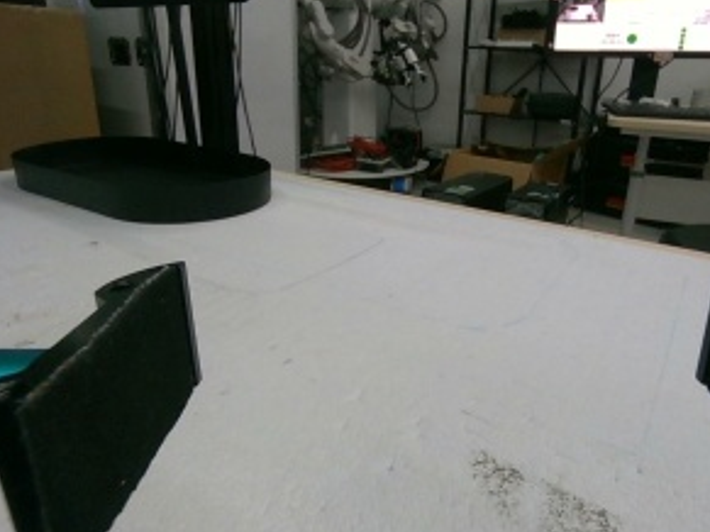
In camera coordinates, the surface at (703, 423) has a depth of 7.9 inches.
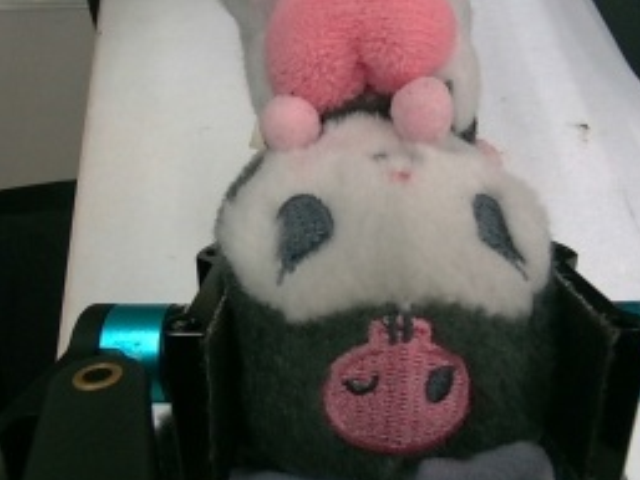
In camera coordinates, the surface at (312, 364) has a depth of 2.4 inches.
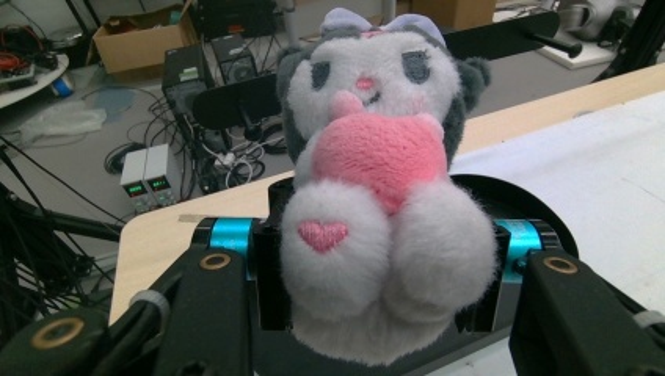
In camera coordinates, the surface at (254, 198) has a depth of 16.8 inches.
